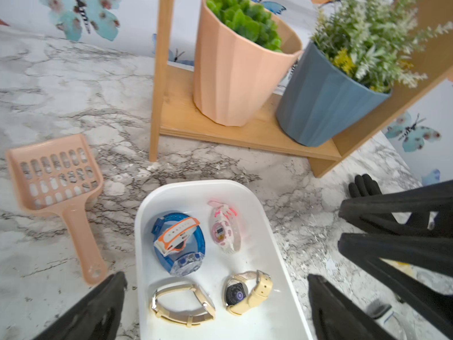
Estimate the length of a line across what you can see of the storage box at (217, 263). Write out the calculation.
Physical size: about 16.7 cm
Opposite edges: (136, 267), (283, 260)
Size in the image = sqrt((283 - 136)^2 + (267 - 260)^2) = 147 px
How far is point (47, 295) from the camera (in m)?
0.202
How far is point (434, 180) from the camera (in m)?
0.610
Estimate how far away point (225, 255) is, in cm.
27.8
